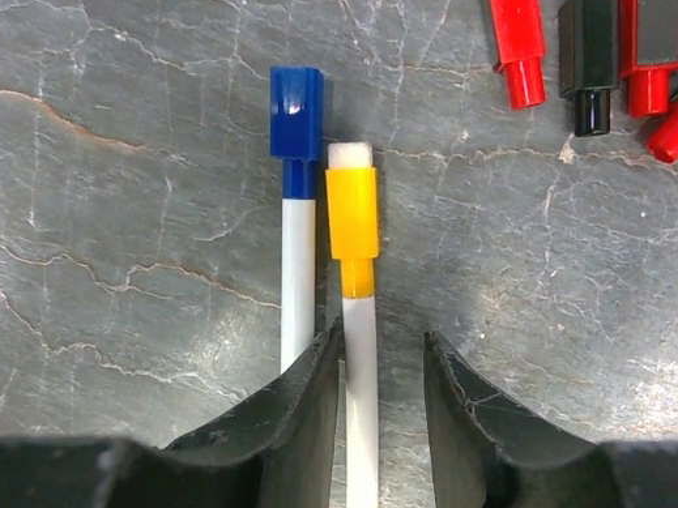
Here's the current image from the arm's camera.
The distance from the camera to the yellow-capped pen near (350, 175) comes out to 13.1 cm.
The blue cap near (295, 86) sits 12.8 cm from the camera.
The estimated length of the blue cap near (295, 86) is 3.2 cm.
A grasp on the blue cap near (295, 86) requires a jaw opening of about 1.3 cm.
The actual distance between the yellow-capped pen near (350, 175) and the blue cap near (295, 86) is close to 2.6 cm.
